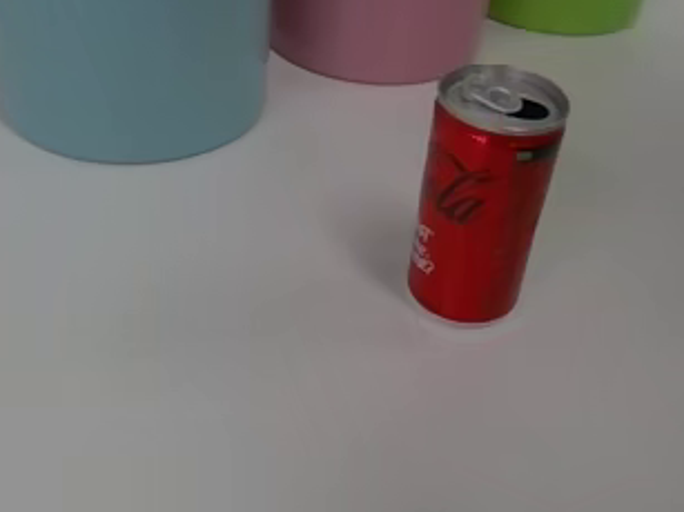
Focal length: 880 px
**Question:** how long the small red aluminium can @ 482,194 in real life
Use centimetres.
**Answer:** Around 11.1 centimetres

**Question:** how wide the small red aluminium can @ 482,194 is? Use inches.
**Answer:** Around 2.0 inches

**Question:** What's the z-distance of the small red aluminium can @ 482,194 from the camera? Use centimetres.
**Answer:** Around 34.4 centimetres

